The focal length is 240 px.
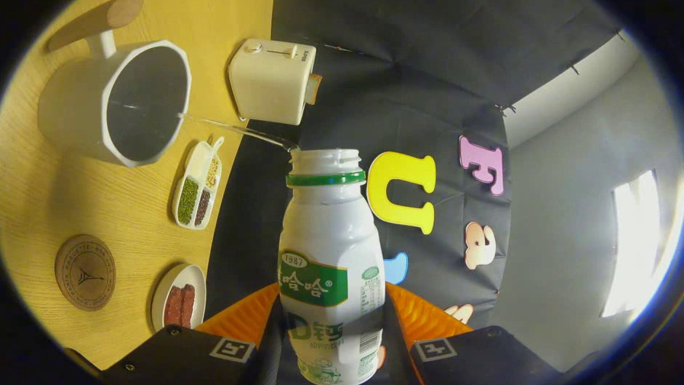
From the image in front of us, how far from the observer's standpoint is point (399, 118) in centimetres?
112.7

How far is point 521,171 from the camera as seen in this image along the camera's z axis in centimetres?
218.5

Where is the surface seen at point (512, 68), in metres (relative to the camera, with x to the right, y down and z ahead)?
(1.150, -0.945, 1.072)

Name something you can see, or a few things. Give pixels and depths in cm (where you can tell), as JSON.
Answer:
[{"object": "thin clear stream", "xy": [237, 129]}, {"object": "yellow wooden table", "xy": [54, 202]}, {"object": "cream toaster", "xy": [272, 81], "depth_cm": 53.8}, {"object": "round brown coaster", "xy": [85, 272]}, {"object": "white bottle", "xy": [326, 261], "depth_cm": 9.7}, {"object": "white cup", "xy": [117, 100]}]

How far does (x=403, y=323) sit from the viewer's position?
93 mm

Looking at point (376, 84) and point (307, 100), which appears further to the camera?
point (376, 84)

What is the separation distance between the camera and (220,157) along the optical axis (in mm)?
643

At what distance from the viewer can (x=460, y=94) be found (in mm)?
1375

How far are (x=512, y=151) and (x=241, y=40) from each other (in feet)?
10.028

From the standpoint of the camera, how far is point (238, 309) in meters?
0.101

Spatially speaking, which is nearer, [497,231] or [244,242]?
[244,242]

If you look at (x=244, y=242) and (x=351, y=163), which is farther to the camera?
(x=244, y=242)

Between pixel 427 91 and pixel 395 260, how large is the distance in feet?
3.678

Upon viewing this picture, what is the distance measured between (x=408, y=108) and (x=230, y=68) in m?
0.944

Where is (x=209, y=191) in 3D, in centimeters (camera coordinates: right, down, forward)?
(-33.6, -0.4, 54.1)

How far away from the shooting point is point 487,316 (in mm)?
978

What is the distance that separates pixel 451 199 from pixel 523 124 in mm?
1927

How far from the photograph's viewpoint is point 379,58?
1.178 m
